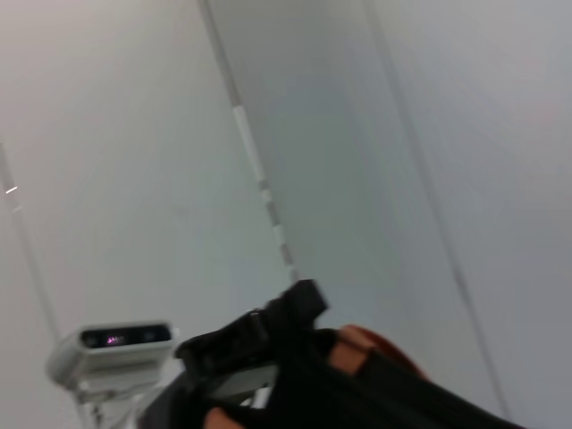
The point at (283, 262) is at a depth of 1.000 metres.
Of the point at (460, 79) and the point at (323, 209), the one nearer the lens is the point at (460, 79).
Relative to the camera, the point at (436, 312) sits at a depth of 0.713 metres.
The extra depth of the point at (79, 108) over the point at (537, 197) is 0.347 metres.
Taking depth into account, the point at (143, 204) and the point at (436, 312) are 0.505 metres apart.
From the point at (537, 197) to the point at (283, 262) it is 0.530 metres.
